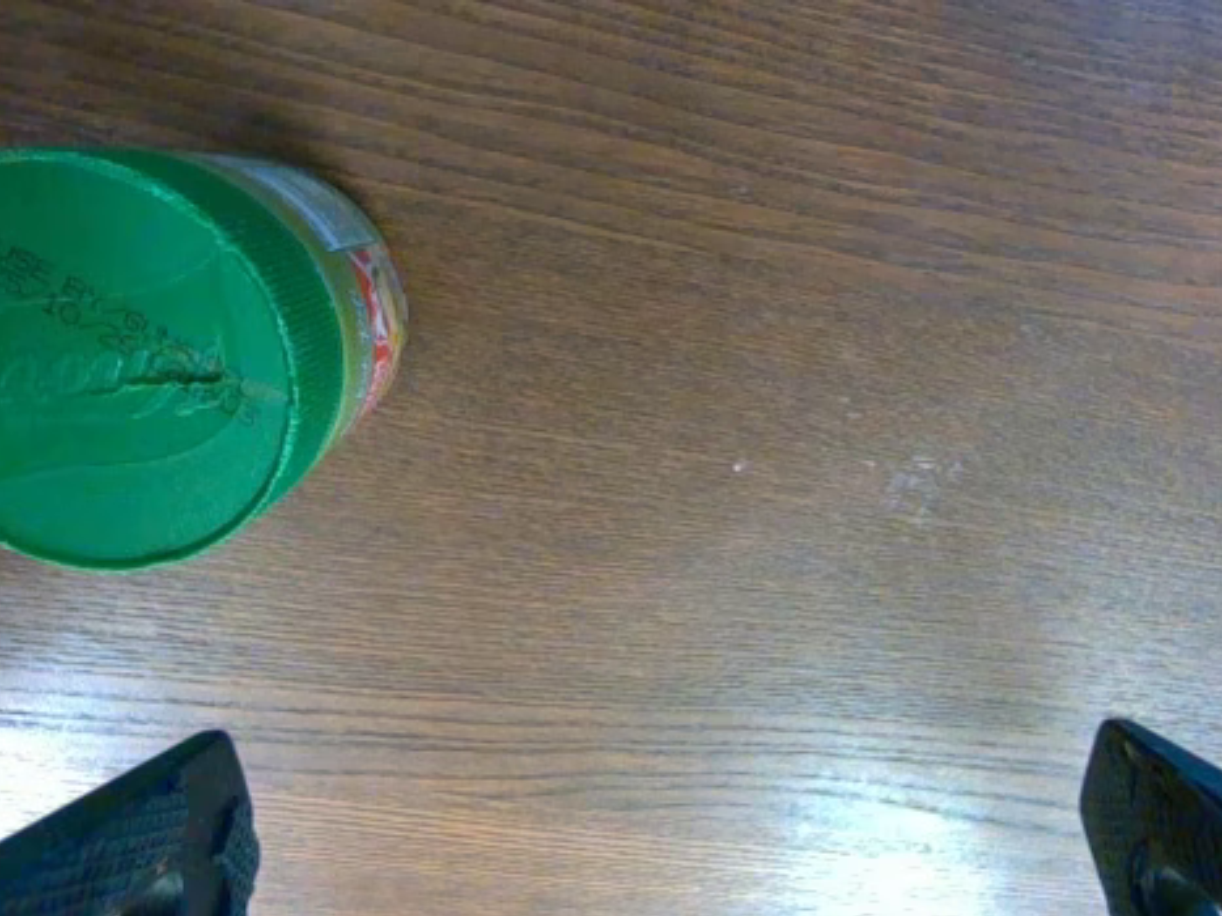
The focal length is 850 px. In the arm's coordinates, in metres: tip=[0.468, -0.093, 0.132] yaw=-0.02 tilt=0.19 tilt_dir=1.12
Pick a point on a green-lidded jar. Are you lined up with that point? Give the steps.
Green-lidded jar: pixel (126, 317)
Going straight down, the gripper lands at: (628, 453)
Gap right in the image ~ -0.078 m
Gap up in the image ~ 0.044 m
Image right, in the arm's axes = (cos(yaw), sin(yaw)) = (cos(-0.02), sin(-0.02)) = (1.000, -0.020)
Image up, in the arm's axes = (-sin(yaw), cos(yaw)) = (0.020, 1.000)
Move = gap right * image right + gap up * image up = -0.078 * (1.000, -0.020) + 0.044 * (0.020, 1.000) = (-0.077, 0.046) m
Target = tip + move = (0.468, -0.093) + (-0.077, 0.046) = (0.391, -0.047) m
Length of the move = sqrt((-0.077)**2 + 0.046**2) = 0.090 m
Lined up (within 0.02 m)? 0.090 >= 0.02, so no
